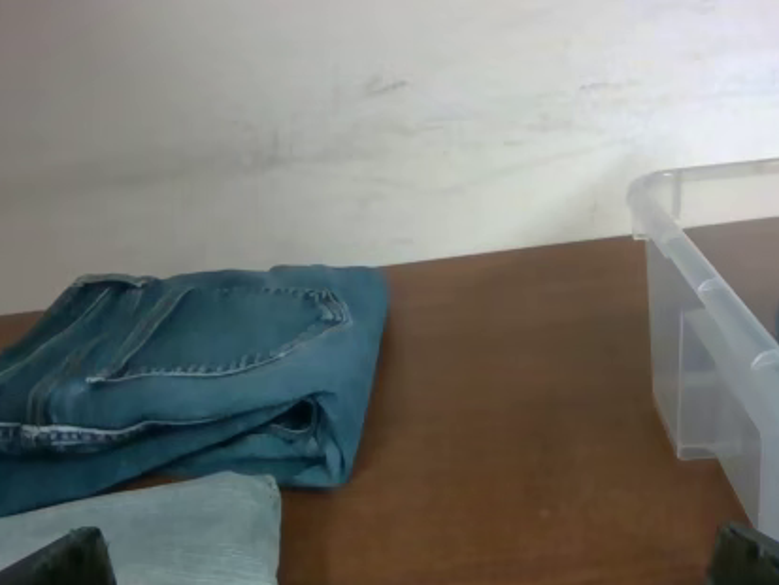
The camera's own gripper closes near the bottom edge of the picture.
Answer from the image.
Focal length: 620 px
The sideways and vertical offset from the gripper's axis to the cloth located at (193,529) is 4.0 in to the left and 5.1 in down.
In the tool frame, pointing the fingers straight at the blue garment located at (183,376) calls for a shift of 5.5 in to the left and 4.4 in down.
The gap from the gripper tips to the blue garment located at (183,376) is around 12.2 in.
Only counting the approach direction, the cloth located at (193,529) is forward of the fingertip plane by 5.7 in.
